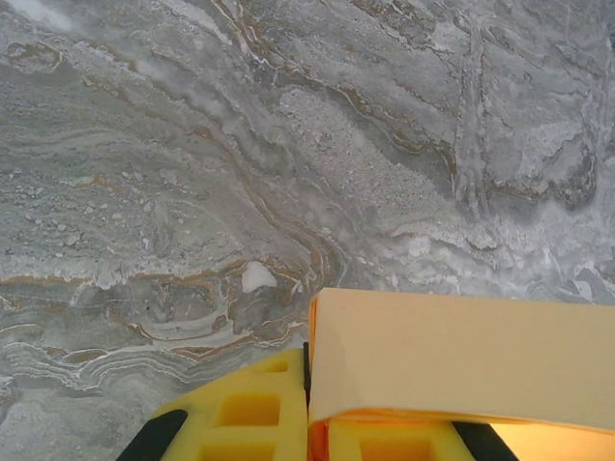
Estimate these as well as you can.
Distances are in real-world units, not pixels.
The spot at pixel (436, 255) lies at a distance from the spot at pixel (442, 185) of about 0.06m.
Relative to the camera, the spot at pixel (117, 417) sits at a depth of 0.18m.
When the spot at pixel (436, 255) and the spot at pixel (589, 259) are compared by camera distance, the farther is the spot at pixel (589, 259).
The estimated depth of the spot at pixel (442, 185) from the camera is 0.31m.
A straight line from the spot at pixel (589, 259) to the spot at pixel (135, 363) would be 0.45m long.
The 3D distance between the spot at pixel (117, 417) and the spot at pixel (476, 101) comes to 0.37m.
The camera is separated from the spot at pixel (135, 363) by 0.19m.
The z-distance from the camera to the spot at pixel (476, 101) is 0.35m.
